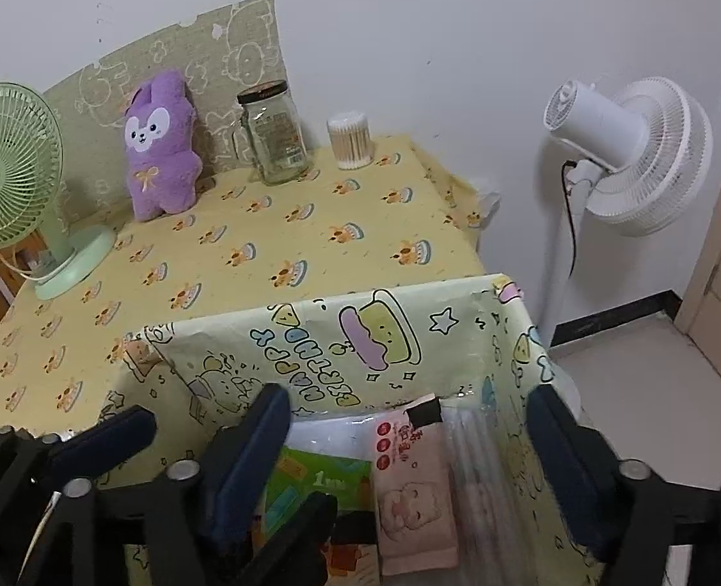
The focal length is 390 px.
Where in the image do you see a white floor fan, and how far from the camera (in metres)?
(634, 155), 0.476 metres

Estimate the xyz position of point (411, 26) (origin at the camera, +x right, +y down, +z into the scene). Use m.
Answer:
(0.068, -0.424, 0.521)

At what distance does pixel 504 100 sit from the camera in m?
0.611

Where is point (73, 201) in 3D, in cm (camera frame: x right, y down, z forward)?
(-58.4, -17.7, 62.4)

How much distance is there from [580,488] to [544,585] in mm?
90

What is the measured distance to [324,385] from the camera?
0.679 feet

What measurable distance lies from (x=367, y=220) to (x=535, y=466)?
336 mm

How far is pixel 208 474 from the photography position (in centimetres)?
7.5

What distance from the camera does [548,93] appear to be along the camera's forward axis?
60.1 cm

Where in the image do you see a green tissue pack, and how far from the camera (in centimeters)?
(320, 482), 17.4 centimeters

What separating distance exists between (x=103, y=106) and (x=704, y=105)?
50.62 inches

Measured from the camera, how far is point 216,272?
1.332 ft

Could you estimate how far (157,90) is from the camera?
19.69 inches

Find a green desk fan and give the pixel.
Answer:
(7, 181)

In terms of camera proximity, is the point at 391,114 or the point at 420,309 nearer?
the point at 420,309

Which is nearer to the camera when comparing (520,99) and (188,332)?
(188,332)

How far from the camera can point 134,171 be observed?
1.691ft

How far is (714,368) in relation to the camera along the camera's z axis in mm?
869

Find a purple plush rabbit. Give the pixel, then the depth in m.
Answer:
(160, 146), 0.505 m

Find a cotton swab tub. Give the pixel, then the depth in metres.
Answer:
[351,141], 0.520 metres

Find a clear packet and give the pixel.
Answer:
[483,494]

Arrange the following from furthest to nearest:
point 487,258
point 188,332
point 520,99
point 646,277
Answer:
point 646,277, point 487,258, point 520,99, point 188,332

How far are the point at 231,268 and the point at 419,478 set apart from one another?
306 millimetres
